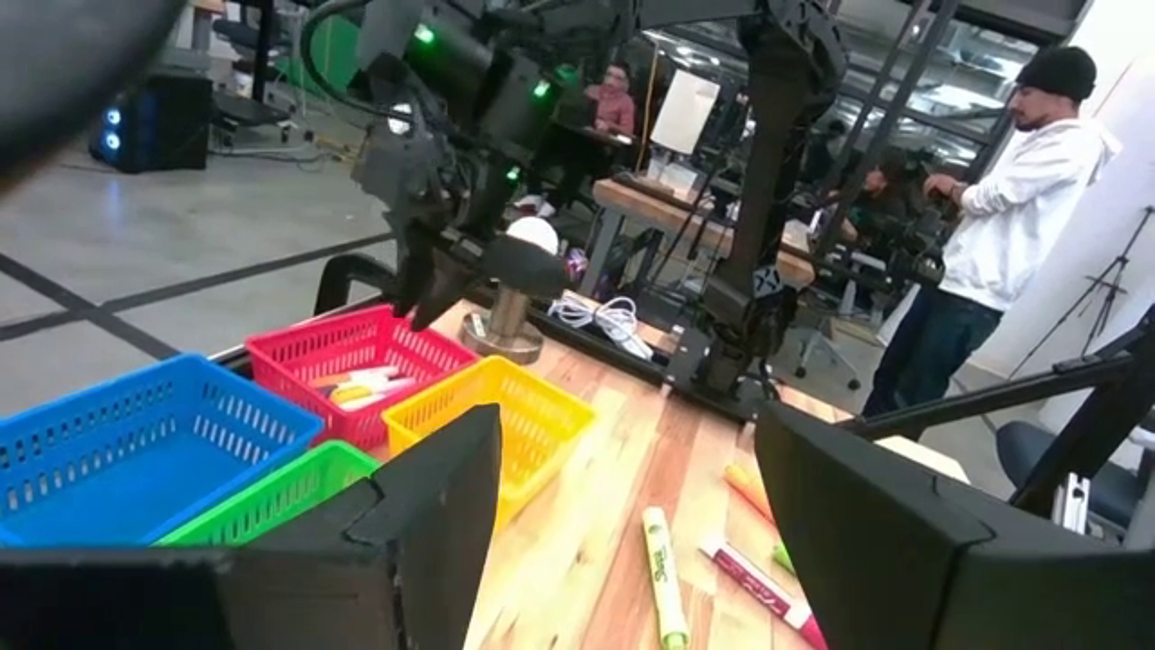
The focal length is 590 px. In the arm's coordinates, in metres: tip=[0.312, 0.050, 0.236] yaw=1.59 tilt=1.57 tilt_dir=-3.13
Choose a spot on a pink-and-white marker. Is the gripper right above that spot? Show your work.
Pink-and-white marker: pixel (791, 611)
Where the gripper would land: below the picture
Error right in the picture ≈ 0.217 m
Error up in the picture ≈ 0.231 m
Picture right, in the arm's axes = (cos(yaw), sin(yaw)) = (cos(1.59), sin(1.59)) = (-0.019, 1.000)
Picture up, in the arm's axes = (-sin(yaw), cos(yaw)) = (-1.000, -0.019)
Move = error right * picture right + error up * picture up = 0.217 * (-0.019, 1.000) + 0.231 * (-1.000, -0.019) = (-0.235, 0.213) m
Goal = tip + move = (0.312, 0.050) + (-0.235, 0.213) = (0.077, 0.263) m
Length of the move = sqrt((-0.235)^2 + 0.213^2) = 0.317 m
Lined up (within 0.02 m)? 0.317 >= 0.02, so no
